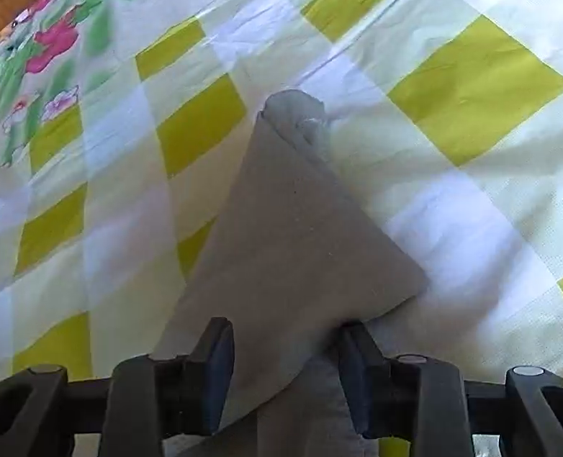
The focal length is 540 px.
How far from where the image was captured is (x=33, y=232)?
307mm

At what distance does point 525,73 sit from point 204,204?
147mm

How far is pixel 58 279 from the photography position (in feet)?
0.863

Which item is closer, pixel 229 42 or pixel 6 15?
pixel 229 42

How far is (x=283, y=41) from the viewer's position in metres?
0.284

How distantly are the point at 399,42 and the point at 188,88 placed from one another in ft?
0.460

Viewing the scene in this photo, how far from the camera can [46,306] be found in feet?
0.838

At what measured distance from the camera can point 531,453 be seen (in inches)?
2.65

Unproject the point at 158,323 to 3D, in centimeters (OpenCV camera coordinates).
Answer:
(-4.9, 3.8, 21.0)

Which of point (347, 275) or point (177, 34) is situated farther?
point (177, 34)

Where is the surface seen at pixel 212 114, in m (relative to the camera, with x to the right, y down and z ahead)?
(-0.037, -0.061, 0.282)

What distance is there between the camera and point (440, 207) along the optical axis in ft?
0.557

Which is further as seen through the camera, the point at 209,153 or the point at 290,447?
the point at 209,153

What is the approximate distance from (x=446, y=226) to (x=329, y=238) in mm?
40

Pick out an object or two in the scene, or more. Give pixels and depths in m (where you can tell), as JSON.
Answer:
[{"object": "pants", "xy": [280, 226]}, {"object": "checked bedsheet", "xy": [496, 68], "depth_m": 0.187}]

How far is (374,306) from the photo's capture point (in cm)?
14.0

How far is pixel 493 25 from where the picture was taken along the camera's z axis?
0.200 m

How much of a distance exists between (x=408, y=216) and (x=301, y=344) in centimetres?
6.1
